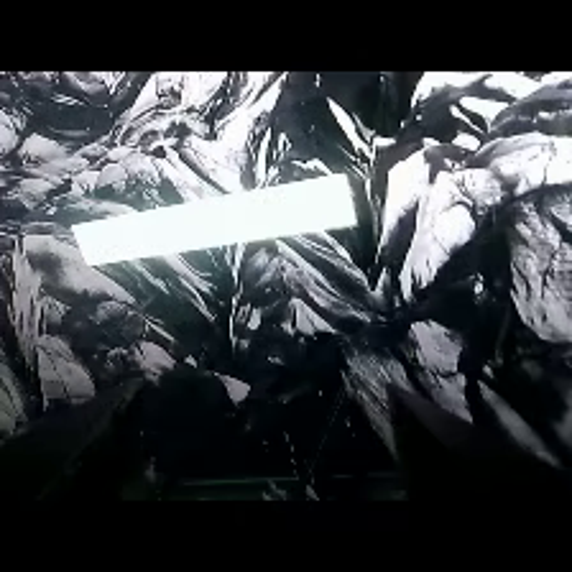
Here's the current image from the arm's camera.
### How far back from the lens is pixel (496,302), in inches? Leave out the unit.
11.7

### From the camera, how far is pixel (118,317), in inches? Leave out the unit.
15.2

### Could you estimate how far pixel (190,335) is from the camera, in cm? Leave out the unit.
37.2

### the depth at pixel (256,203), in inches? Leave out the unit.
12.6

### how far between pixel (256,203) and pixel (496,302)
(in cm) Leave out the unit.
13.5

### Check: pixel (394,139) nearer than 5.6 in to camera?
no

